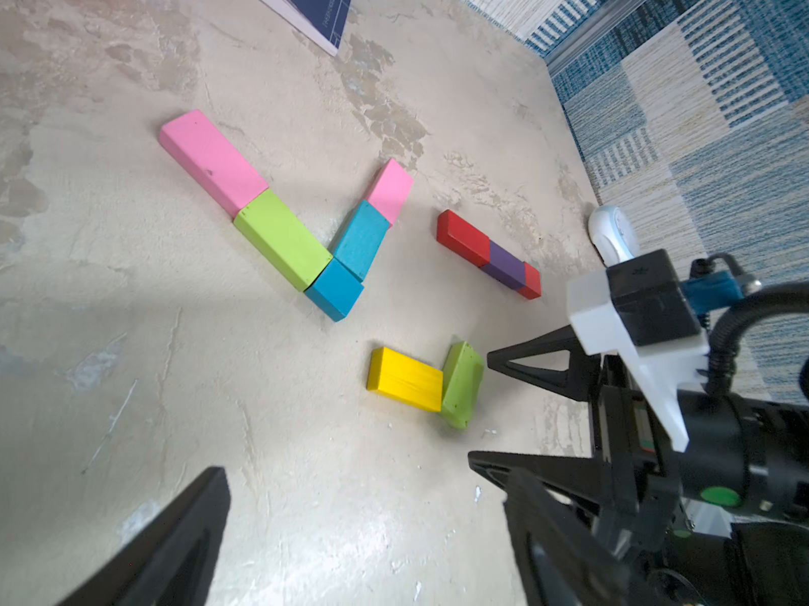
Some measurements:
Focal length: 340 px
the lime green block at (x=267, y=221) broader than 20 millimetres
Yes.

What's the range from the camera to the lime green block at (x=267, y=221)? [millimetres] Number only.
212

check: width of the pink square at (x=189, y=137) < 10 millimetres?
No.

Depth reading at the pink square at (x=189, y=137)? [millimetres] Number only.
200

